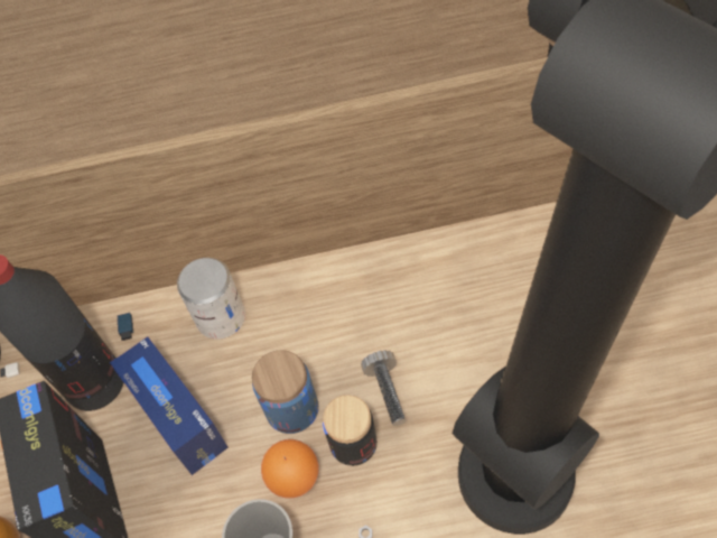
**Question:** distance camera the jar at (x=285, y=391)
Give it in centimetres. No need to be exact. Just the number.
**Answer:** 101

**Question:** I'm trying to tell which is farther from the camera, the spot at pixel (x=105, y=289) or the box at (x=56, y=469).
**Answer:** spot at pixel (x=105, y=289)

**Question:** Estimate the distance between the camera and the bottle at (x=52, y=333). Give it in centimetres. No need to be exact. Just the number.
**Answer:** 97

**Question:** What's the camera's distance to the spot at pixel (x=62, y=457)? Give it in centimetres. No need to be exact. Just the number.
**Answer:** 90

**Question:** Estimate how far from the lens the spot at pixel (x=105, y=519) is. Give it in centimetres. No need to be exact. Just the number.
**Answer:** 98

